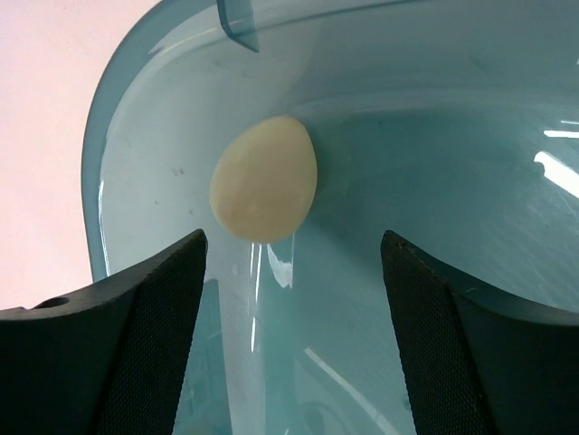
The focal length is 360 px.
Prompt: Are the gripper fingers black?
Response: Yes, they're black.

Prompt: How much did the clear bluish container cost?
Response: I can't tell its price from the photo.

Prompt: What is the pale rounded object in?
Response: A clear bluish container.

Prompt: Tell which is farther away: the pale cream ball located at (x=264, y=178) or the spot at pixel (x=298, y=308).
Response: the spot at pixel (x=298, y=308)

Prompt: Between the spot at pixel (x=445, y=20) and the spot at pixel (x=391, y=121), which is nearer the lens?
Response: the spot at pixel (x=445, y=20)

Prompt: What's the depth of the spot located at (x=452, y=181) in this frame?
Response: approx. 0.157 meters

